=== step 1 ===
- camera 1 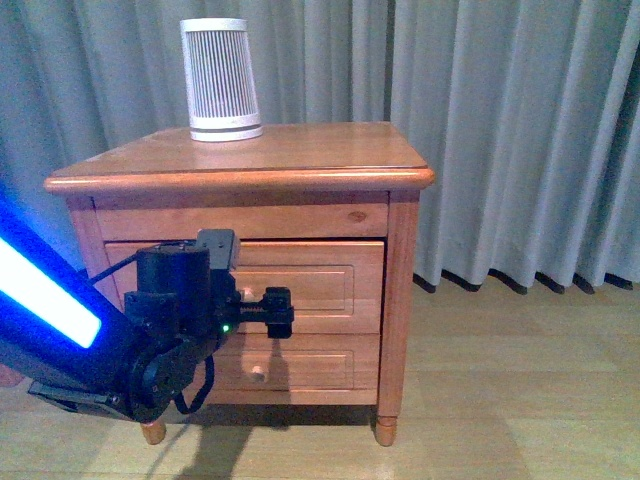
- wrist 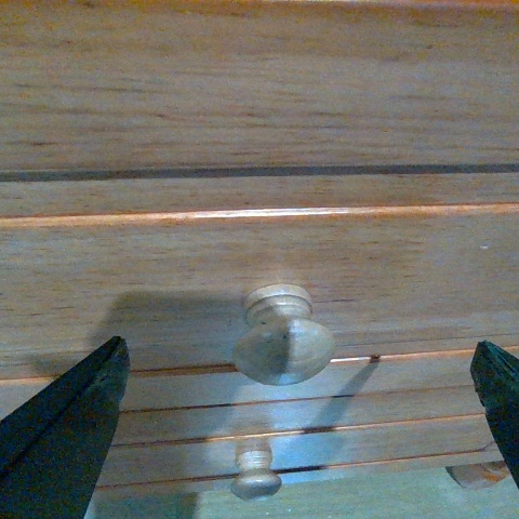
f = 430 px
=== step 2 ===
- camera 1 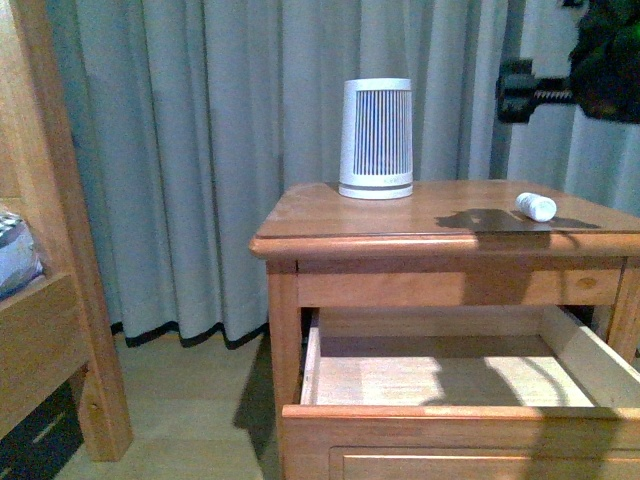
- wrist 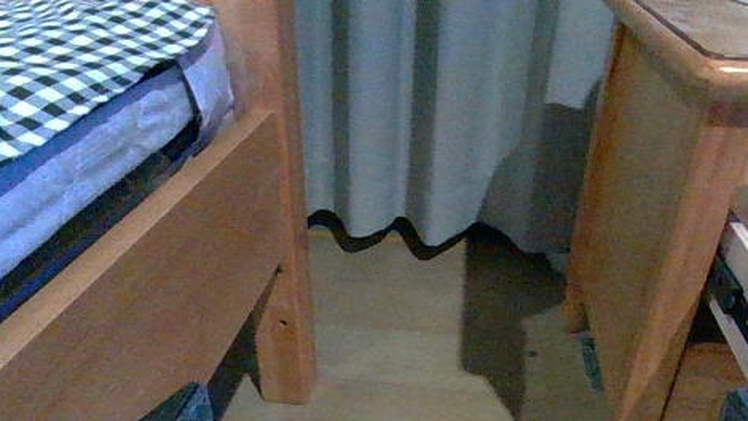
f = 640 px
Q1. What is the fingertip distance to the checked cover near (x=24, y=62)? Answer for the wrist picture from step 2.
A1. 37.5 cm

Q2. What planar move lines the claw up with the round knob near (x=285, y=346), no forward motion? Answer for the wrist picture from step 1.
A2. Left: 0.3 cm, up: 0.7 cm

